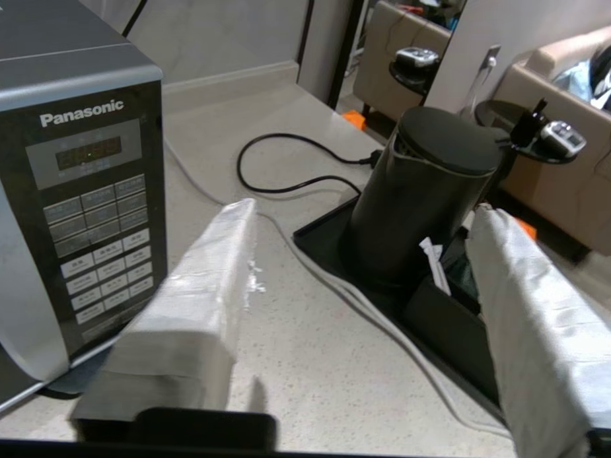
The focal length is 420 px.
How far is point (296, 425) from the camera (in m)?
0.404
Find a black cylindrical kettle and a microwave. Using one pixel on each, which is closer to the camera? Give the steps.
Black cylindrical kettle: pixel (440, 160), depth ≈ 41.7 cm
Microwave: pixel (32, 200), depth ≈ 23.5 cm
Depths: 23.5 < 41.7
Closer: microwave
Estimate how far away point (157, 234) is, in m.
0.327
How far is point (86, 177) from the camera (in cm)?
25.1
